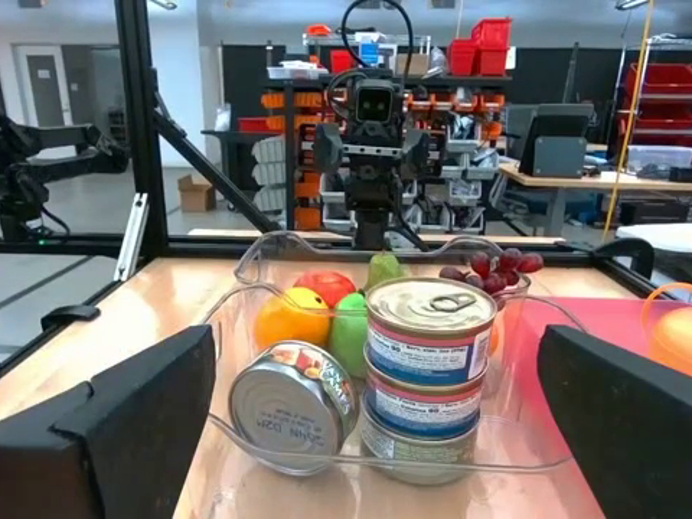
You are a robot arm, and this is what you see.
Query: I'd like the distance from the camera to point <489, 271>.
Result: 40.9cm
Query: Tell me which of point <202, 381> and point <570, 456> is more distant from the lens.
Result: point <570, 456>
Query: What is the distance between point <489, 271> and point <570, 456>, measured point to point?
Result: 15.3cm
